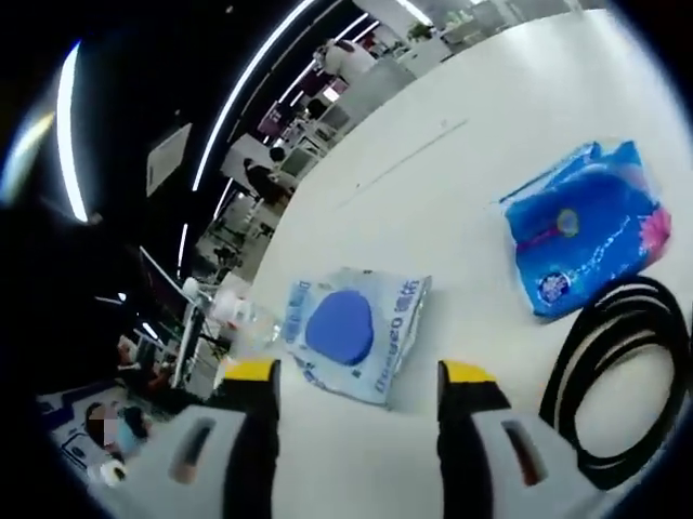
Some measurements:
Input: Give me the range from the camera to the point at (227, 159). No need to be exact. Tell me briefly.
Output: The point at (227, 159) is at a depth of 179in.
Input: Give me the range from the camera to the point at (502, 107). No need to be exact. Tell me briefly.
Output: The point at (502, 107) is at a depth of 8in.
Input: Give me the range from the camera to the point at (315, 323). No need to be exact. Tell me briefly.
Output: The point at (315, 323) is at a depth of 10in.
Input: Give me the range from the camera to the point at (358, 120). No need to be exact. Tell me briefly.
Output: The point at (358, 120) is at a depth of 43in.
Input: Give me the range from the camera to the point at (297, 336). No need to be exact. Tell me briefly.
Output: The point at (297, 336) is at a depth of 11in.
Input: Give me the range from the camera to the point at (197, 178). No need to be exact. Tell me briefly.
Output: The point at (197, 178) is at a depth of 150in.
